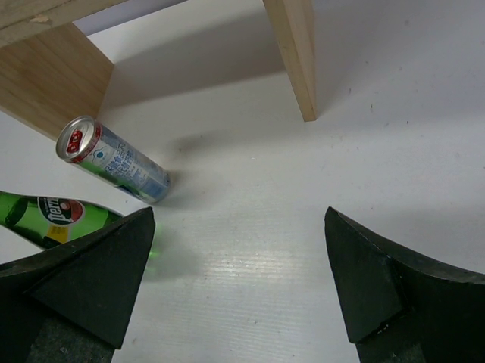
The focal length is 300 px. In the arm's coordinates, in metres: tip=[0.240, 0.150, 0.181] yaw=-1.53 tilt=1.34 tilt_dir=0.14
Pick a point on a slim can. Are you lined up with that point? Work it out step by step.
Slim can: pixel (114, 162)
Where the gripper would land if lowered vertically: (311, 268)
Offset right in the image ≈ -0.181 m
Offset up in the image ≈ 0.103 m
Image right, in the arm's axes = (cos(yaw), sin(yaw)) = (cos(-1.53), sin(-1.53)) = (0.041, -0.999)
Image up, in the arm's axes = (-sin(yaw), cos(yaw)) = (0.999, 0.041)
Move = offset right × image right + offset up × image up = -0.181 × (0.041, -0.999) + 0.103 × (0.999, 0.041) = (0.095, 0.185) m
Target = tip + move = (0.240, 0.150) + (0.095, 0.185) = (0.335, 0.335) m
Distance to move = √(0.095² + 0.185²) = 0.208 m
Lined up (within 0.02 m)? 0.208 ≥ 0.02, so no
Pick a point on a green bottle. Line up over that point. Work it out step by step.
Green bottle: pixel (53, 218)
Where the gripper would land if lowered vertically: (311, 268)
Offset right in the image ≈ -0.210 m
Offset up in the image ≈ 0.037 m
Image right, in the arm's axes = (cos(yaw), sin(yaw)) = (cos(-1.53), sin(-1.53)) = (0.041, -0.999)
Image up, in the arm's axes = (-sin(yaw), cos(yaw)) = (0.999, 0.041)
Move = offset right × image right + offset up × image up = -0.210 × (0.041, -0.999) + 0.037 × (0.999, 0.041) = (0.028, 0.211) m
Target = tip + move = (0.240, 0.150) + (0.028, 0.211) = (0.268, 0.361) m
Distance to move = √(0.028² + 0.211²) = 0.213 m
Lined up to begin with (within 0.02 m)? 0.213 ≥ 0.02, so no
